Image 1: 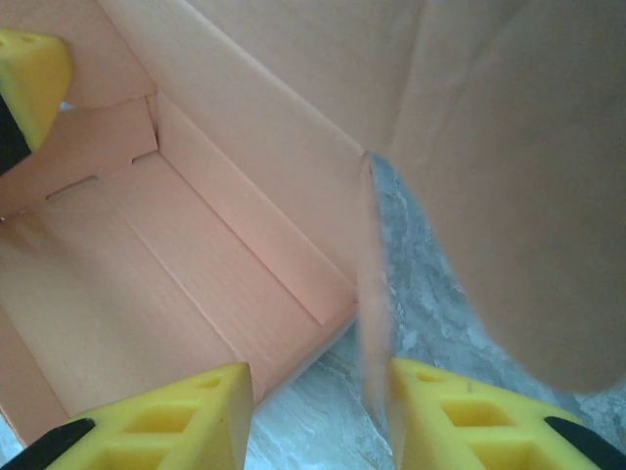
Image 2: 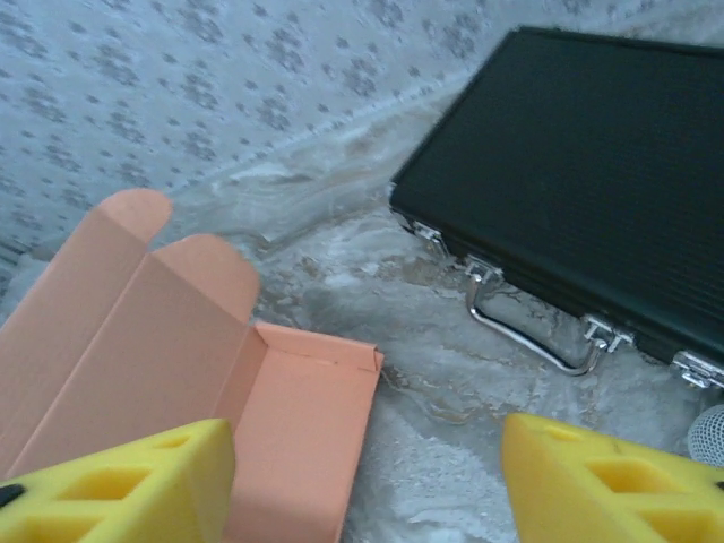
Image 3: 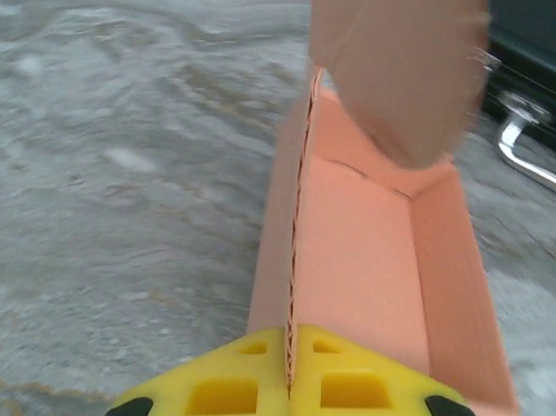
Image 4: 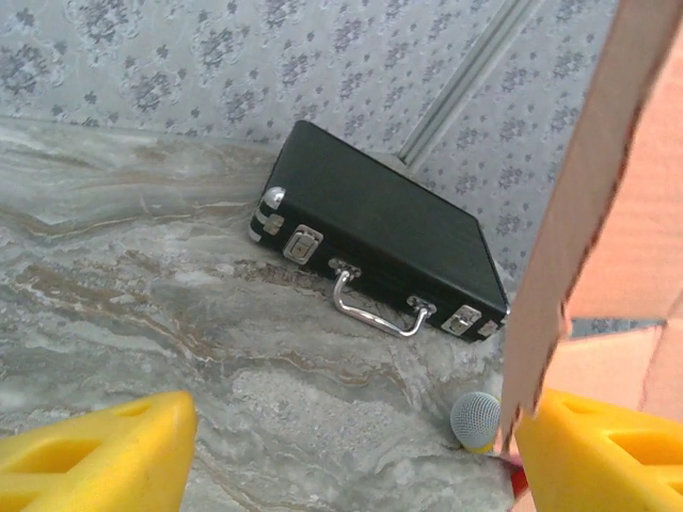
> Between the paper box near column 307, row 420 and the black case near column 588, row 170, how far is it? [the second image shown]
10.9 inches
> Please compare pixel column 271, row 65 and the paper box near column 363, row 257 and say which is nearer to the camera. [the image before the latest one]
The paper box near column 363, row 257
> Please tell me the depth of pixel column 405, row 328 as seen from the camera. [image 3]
9.0 inches
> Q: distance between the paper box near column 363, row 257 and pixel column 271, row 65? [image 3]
7.0 inches
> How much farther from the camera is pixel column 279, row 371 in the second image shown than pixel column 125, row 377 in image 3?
6.6 inches
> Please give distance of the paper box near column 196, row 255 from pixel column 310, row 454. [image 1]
4.4 inches
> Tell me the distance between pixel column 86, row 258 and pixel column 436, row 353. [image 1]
7.1 inches
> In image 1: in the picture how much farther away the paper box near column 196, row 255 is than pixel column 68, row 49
2.1 inches
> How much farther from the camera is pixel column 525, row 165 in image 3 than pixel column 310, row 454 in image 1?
6.0 inches
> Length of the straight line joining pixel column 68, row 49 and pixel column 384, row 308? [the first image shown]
6.7 inches
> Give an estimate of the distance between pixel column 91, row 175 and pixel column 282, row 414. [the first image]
6.1 inches
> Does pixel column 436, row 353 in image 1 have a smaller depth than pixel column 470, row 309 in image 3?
Yes
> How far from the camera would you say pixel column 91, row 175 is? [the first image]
7.9 inches
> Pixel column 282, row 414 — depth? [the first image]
6.7 inches
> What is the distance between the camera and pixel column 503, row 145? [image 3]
12.5 inches
